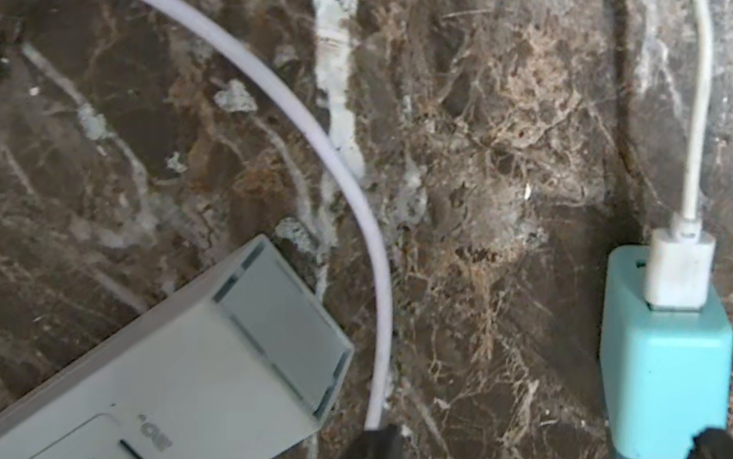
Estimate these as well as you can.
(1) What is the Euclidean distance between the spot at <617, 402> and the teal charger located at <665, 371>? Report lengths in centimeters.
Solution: 1.5 cm.
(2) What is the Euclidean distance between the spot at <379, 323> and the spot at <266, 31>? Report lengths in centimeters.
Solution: 7.8 cm.
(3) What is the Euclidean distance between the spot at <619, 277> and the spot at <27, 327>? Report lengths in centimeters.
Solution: 17.7 cm.
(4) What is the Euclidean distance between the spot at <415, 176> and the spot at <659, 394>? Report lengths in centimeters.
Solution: 8.1 cm.
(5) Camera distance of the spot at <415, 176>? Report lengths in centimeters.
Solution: 17.3 cm.
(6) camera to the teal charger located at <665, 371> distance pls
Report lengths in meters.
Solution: 0.136 m.
